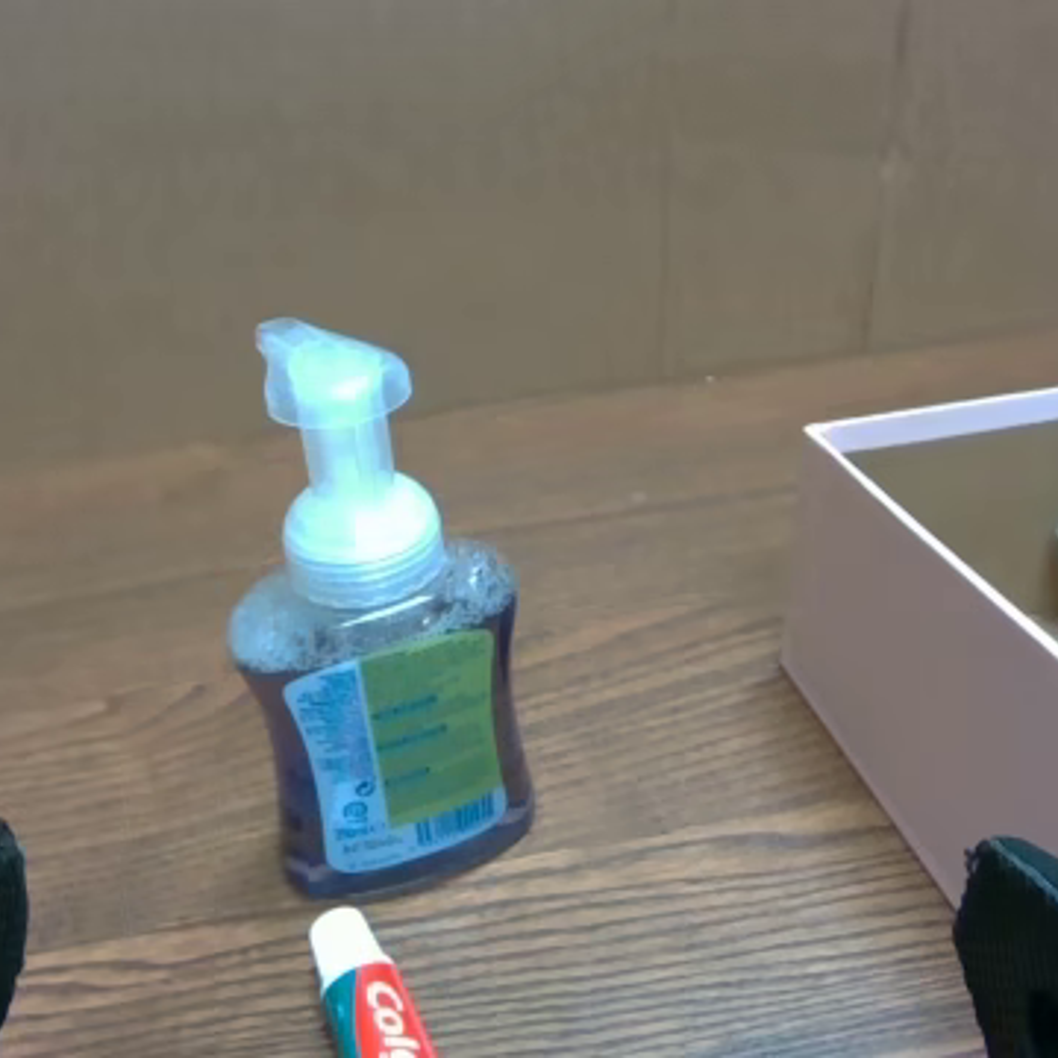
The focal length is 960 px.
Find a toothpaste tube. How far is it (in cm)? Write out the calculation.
Location: (368, 1003)
Endpoints: (326, 1008), (398, 976)
Size in pixels = sqrt((398 - 326)^2 + (1008 - 976)^2) = 79 px
Physical size: about 2.0 cm
Distance = focal length * physical size / size in pixels = 960 * 2.0 / 79 = 24.3 cm
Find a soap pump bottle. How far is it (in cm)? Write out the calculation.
Location: (368, 630)
Endpoints: (233, 615), (515, 592)
Size in pixels = sqrt((515 - 233)^2 + (615 - 592)^2) = 283 px
Physical size: about 7.8 cm
Distance = focal length * physical size / size in pixels = 960 * 7.8 / 283 = 26.5 cm
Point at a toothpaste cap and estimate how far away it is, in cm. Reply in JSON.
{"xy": [342, 941], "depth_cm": 26.3}
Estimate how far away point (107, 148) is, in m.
0.517
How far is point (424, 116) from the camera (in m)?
0.537
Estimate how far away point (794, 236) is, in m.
0.608
